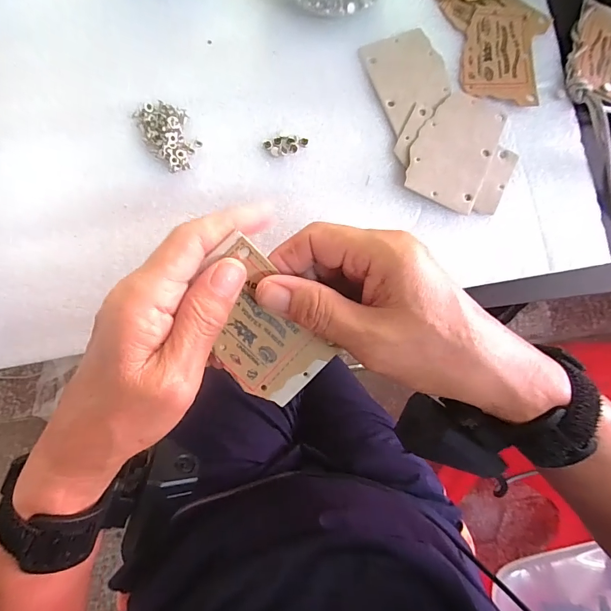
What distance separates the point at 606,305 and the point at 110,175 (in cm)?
134.0

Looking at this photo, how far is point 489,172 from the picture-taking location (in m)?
0.286

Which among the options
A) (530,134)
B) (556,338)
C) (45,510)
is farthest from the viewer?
(556,338)

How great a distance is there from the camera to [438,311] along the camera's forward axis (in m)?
0.175

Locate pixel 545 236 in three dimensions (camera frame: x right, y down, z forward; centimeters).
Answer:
(17.4, -5.0, 29.2)

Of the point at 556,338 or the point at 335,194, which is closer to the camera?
the point at 335,194

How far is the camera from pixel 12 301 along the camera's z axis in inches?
9.63

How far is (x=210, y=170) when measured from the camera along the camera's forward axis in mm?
272

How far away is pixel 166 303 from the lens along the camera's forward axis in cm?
17.0

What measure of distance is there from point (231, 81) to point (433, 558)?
15.66 inches

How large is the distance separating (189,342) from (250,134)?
0.571ft

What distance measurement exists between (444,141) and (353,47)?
0.098 meters

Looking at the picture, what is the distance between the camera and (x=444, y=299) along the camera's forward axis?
17.7 centimetres

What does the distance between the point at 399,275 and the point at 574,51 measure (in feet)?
0.917

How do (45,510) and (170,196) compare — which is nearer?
(45,510)

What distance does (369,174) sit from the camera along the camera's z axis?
282 mm

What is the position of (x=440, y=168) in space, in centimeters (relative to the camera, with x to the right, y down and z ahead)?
(9.4, -9.6, 28.0)

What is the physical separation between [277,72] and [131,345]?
0.758 feet

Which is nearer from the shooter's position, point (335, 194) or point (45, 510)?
point (45, 510)

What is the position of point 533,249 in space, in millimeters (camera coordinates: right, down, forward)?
(165, -41, 291)

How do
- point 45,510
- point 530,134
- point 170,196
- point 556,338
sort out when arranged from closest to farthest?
1. point 45,510
2. point 170,196
3. point 530,134
4. point 556,338

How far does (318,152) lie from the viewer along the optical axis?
0.280 meters

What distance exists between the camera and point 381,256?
17.7cm
